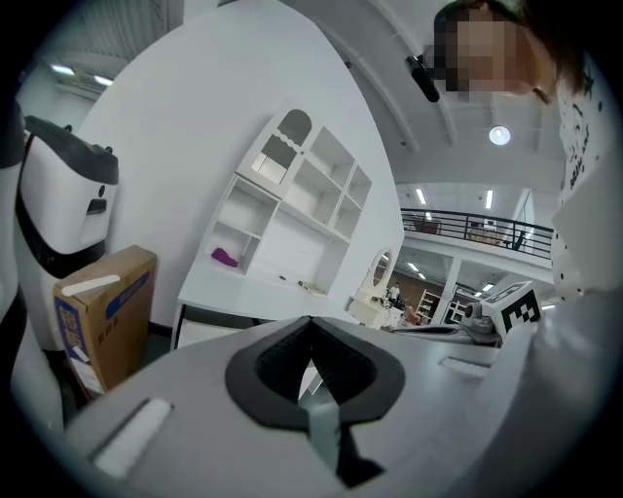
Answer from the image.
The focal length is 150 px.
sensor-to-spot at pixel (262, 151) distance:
69 centimetres
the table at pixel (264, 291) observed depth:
73 centimetres
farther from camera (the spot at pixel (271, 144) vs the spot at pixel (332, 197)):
The spot at pixel (332, 197)
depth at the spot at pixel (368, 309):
158 centimetres
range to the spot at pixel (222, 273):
66 centimetres
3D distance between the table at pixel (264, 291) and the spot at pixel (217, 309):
33 centimetres
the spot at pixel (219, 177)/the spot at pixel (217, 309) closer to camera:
The spot at pixel (217, 309)
